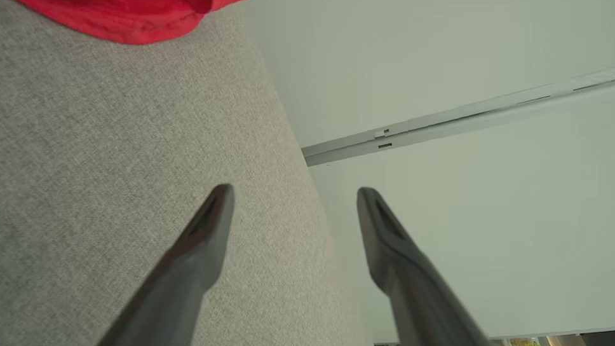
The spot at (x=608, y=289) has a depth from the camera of 97.9 centimetres.
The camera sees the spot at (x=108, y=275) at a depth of 12.8 centimetres.
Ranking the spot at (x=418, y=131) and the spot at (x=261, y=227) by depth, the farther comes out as the spot at (x=418, y=131).
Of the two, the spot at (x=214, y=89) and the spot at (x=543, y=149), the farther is the spot at (x=543, y=149).
